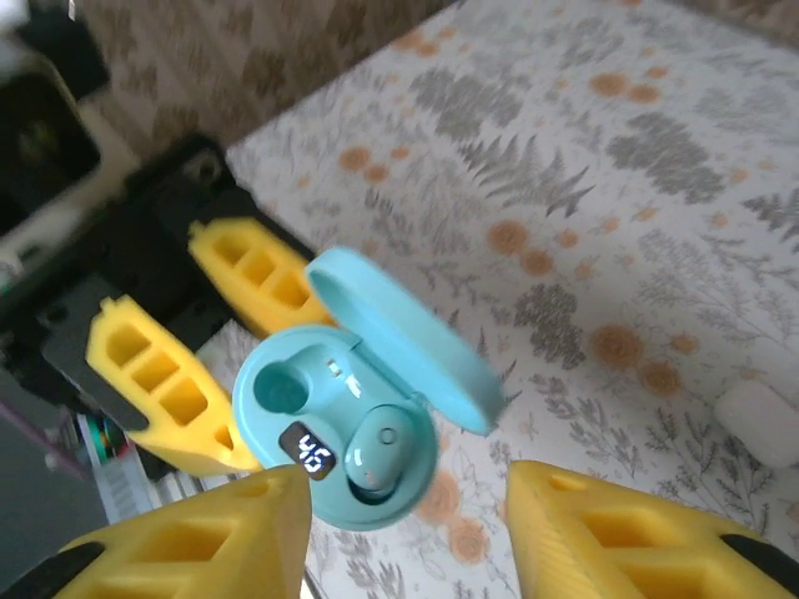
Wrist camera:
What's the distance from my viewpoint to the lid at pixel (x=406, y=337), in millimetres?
102 millimetres
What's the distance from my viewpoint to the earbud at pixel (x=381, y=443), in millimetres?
120 millimetres
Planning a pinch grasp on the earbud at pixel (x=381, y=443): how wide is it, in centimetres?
1.5 centimetres
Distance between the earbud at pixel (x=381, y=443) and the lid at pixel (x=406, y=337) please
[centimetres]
3.3 centimetres
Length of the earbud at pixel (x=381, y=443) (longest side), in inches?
0.8 inches
